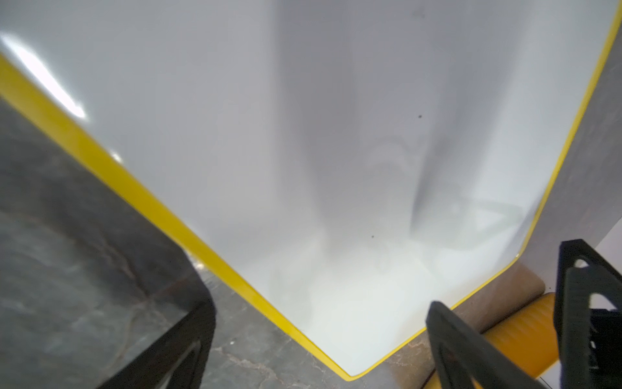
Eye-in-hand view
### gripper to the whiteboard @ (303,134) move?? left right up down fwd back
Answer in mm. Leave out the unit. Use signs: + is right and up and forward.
[-4, 71, 12]

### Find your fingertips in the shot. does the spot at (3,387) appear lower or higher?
lower

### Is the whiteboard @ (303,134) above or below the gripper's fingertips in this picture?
above

